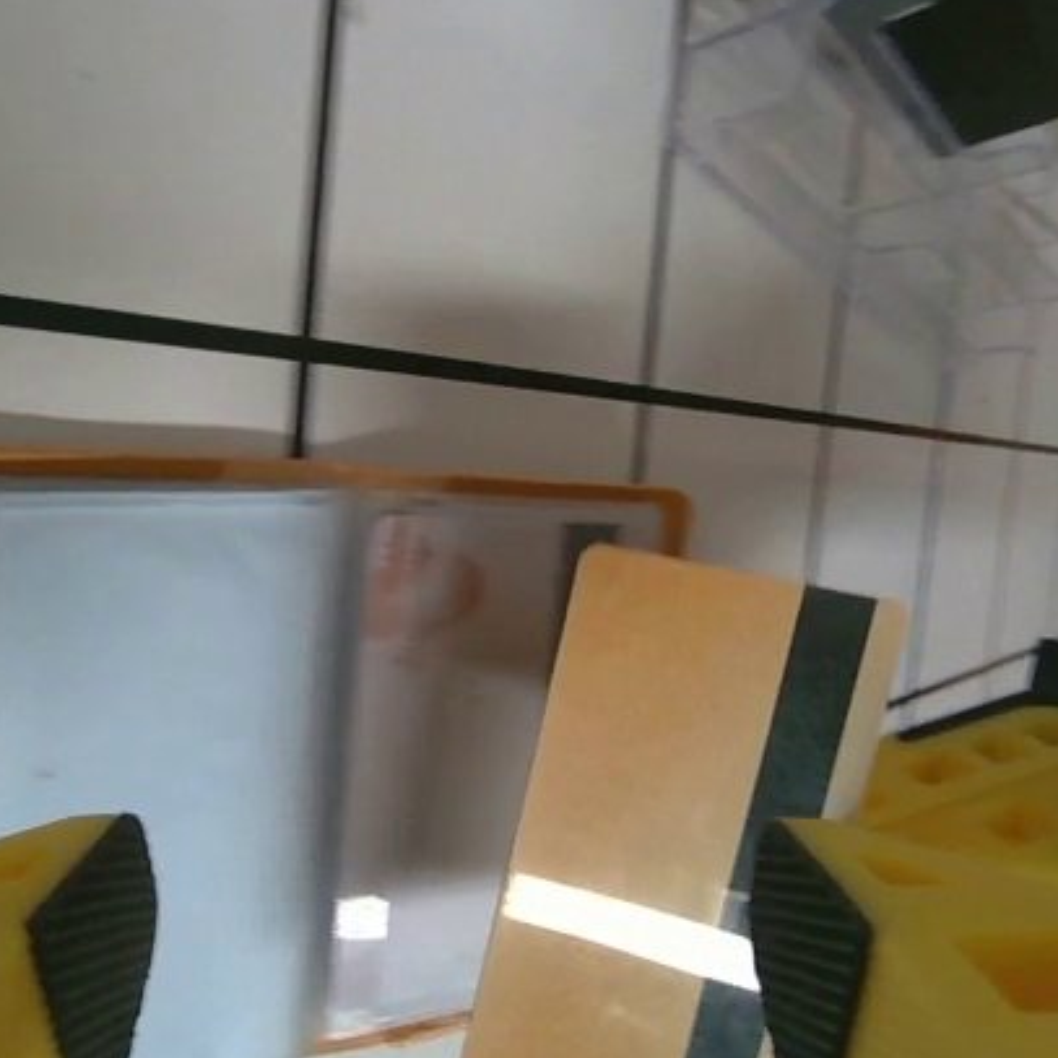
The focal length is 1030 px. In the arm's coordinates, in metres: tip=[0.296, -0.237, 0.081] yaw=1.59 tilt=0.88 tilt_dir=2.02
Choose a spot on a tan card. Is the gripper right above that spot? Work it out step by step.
Tan card: pixel (677, 851)
Where the gripper would land: (106, 709)
Offset right in the image ≈ 0.064 m
Offset up in the image ≈ -0.027 m
Image right, in the arm's axes = (cos(yaw), sin(yaw)) = (cos(1.59), sin(1.59)) = (-0.019, 1.000)
Image up, in the arm's axes = (-sin(yaw), cos(yaw)) = (-1.000, -0.019)
Move = offset right × image right + offset up × image up = 0.064 × (-0.019, 1.000) + (-0.027) × (-1.000, -0.019) = (0.026, 0.065) m
Goal = tip + move = (0.296, -0.237) + (0.026, 0.065) = (0.322, -0.172) m
Distance to move = √(0.026² + 0.065²) = 0.070 m
Lined up (within 0.02 m)? 0.070 ≥ 0.02, so no
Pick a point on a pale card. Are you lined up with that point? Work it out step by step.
Pale card: pixel (133, 723)
Where the gripper would land: (106, 709)
Offset right in the image ≈ 0.004 m
Offset up in the image ≈ -0.003 m
Image right, in the arm's axes = (cos(yaw), sin(yaw)) = (cos(1.59), sin(1.59)) = (-0.019, 1.000)
Image up, in the arm's axes = (-sin(yaw), cos(yaw)) = (-1.000, -0.019)
Move = offset right × image right + offset up × image up = 0.004 × (-0.019, 1.000) + (-0.003) × (-1.000, -0.019) = (0.003, 0.004) m
Goal = tip + move = (0.296, -0.237) + (0.003, 0.004) = (0.299, -0.233) m
Distance to move = √(0.003² + 0.004²) = 0.005 m
Lined up (within 0.02 m)? 0.005 < 0.02, so yes
